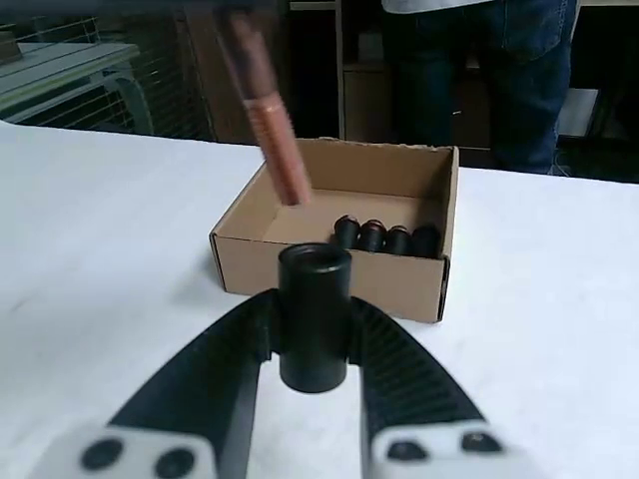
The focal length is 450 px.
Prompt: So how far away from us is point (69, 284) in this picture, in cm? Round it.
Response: 33 cm

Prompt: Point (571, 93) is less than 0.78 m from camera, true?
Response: no

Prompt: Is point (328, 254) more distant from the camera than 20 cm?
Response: no

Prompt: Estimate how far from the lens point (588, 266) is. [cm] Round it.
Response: 32 cm

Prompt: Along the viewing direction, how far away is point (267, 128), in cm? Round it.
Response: 11 cm

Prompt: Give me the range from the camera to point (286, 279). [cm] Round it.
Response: 12 cm

